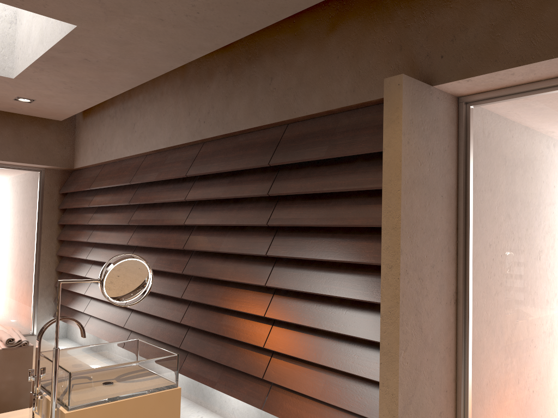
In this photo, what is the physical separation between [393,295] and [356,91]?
1158 mm

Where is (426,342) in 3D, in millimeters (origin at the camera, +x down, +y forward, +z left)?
(614, 2217, -679)

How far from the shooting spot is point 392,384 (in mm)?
2084

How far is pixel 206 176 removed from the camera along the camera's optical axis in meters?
3.74

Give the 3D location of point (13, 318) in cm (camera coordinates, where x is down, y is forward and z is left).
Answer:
(127, 561, 308)

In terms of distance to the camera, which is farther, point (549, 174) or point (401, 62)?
point (401, 62)

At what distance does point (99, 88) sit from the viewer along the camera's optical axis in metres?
4.19

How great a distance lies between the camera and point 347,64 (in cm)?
270

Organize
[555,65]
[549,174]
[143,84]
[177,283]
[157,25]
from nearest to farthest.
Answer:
[555,65] → [549,174] → [157,25] → [177,283] → [143,84]

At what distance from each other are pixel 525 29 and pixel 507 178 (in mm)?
671

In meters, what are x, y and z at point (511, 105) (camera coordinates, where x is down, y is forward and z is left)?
(-0.49, 2.30, -1.10)

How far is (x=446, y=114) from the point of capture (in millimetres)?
2380

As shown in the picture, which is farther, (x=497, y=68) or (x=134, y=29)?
(x=134, y=29)

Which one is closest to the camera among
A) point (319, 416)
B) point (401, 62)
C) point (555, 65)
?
point (555, 65)

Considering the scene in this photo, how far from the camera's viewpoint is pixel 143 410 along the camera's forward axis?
173cm

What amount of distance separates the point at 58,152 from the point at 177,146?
2.36 m

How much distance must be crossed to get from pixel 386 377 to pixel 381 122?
4.13ft

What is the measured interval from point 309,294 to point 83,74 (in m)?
2.53

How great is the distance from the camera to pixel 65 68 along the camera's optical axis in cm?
370

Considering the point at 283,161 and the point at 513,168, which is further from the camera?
the point at 283,161

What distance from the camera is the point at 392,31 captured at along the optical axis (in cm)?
249

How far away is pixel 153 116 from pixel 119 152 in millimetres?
744

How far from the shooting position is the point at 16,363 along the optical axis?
123 inches
